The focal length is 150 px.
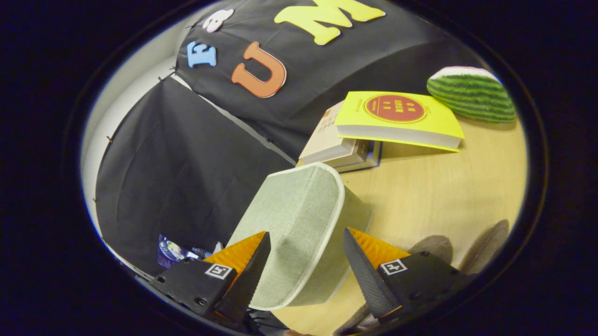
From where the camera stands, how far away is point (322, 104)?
58.1cm

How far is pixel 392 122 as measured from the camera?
0.228 m

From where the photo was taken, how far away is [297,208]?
0.173 m

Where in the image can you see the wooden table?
(443, 186)

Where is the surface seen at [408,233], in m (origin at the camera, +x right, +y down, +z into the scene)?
(0.167, 0.109, 0.189)

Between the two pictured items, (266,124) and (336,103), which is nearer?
(336,103)

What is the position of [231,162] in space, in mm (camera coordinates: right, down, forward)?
(-447, -82, 868)

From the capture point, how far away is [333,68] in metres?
0.412

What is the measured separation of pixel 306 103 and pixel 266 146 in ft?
1.412

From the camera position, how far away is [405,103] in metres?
0.243

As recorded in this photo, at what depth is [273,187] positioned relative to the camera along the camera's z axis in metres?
0.267

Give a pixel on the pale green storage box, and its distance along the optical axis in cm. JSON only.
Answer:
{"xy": [299, 233], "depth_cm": 16.1}

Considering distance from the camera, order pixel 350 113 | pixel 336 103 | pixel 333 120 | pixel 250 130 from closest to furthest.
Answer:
pixel 350 113, pixel 333 120, pixel 336 103, pixel 250 130

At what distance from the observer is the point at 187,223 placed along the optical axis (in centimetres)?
76.5

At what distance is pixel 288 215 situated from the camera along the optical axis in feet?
0.576

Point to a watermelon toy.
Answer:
[472, 94]

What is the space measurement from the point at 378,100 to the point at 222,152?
0.876 meters

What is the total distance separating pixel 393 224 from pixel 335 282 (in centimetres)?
14.8

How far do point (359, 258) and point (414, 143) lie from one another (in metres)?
0.250

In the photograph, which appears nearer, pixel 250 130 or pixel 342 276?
pixel 342 276
